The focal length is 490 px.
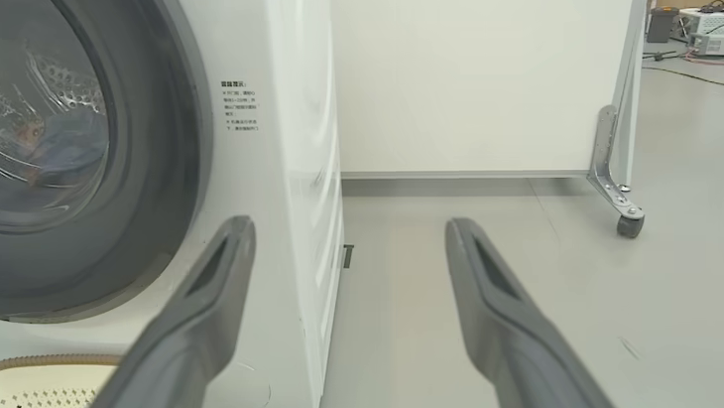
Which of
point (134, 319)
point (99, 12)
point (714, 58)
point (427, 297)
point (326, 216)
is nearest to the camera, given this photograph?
point (99, 12)

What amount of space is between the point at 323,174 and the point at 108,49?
348 millimetres

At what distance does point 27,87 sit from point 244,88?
0.19 metres

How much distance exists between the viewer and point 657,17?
240.2 cm

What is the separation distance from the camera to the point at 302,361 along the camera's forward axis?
21.67 inches

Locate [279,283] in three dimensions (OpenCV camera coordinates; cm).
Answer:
(-8.6, 8.2, 49.5)

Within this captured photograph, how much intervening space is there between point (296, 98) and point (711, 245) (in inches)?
35.62

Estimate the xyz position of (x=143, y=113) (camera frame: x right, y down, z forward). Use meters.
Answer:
(-0.171, -0.070, 0.365)

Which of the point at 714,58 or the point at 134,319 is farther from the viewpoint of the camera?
the point at 714,58

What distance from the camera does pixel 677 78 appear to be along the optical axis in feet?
6.32

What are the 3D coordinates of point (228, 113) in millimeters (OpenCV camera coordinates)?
(-115, -77, 406)

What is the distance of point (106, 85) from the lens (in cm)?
36.2

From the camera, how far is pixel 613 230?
101.0cm

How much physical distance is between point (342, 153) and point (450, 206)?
27.2 centimetres

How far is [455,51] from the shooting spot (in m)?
0.96

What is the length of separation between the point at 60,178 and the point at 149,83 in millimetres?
147

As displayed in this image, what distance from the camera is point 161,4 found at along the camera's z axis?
1.099 ft

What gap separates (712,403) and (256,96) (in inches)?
27.45

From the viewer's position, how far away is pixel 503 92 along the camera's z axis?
1.00 meters

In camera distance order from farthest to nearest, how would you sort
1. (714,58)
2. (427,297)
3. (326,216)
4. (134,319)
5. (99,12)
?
(714,58)
(427,297)
(326,216)
(134,319)
(99,12)

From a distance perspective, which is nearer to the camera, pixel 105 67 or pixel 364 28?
pixel 105 67

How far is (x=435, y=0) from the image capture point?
2.978 feet

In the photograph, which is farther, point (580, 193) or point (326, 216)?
point (580, 193)
